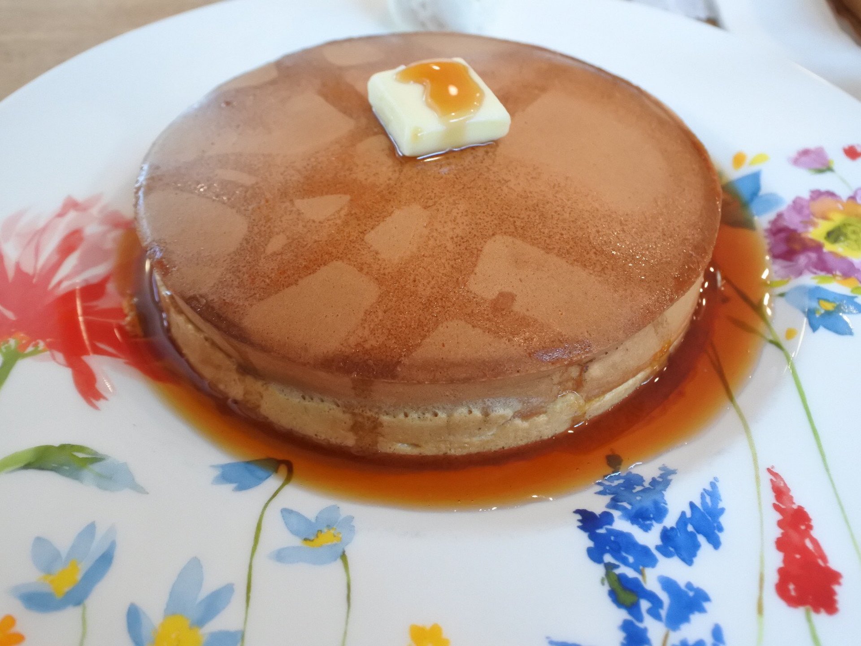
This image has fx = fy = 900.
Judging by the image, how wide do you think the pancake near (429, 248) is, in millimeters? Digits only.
121
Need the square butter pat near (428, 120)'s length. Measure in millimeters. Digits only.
33
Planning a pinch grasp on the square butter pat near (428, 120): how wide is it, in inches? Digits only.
0.9
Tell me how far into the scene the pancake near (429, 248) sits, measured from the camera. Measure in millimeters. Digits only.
187
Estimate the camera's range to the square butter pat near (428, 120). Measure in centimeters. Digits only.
20.1
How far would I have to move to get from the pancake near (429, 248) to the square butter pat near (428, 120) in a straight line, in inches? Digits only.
1.3
